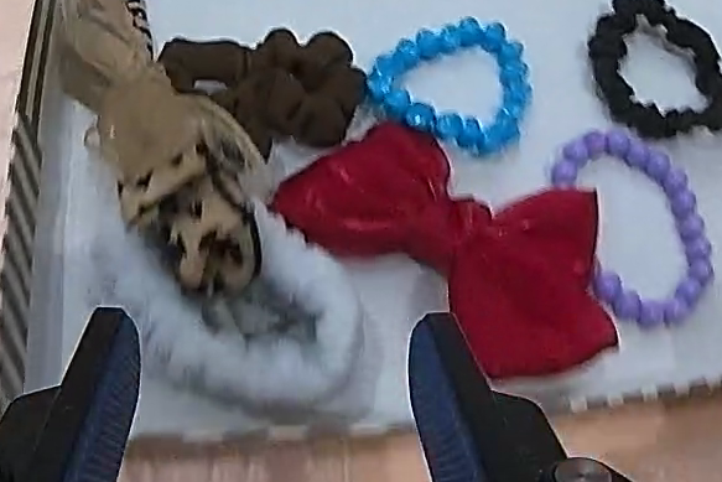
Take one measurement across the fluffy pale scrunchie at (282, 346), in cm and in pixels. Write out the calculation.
Physical size ≈ 6.8 cm
Edges: (98, 300), (362, 313)
Apparent size = √((362 - 98)² + (313 - 300)²) = 264 px
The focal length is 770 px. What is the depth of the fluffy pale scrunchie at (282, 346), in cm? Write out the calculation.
Distance = focal length × physical size / apparent size = 770 × 6.8 / 264 = 19.8 cm
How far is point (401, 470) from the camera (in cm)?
20.8
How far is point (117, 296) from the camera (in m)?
0.191
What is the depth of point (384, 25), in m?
0.286
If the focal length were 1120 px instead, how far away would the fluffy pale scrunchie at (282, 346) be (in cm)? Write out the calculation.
Distance = focal length × physical size / apparent size = 1120 × 6.8 / 264 = 28.8 cm
